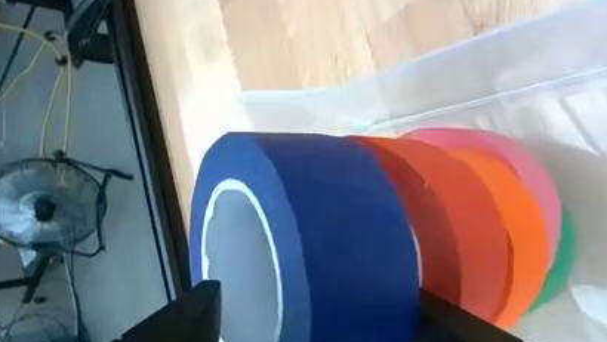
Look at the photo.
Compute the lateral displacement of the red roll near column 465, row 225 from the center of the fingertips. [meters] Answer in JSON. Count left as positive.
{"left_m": -0.04}

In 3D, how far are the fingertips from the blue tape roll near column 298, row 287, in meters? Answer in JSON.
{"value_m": 0.03}

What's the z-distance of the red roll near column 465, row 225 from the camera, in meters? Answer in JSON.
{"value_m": 0.11}

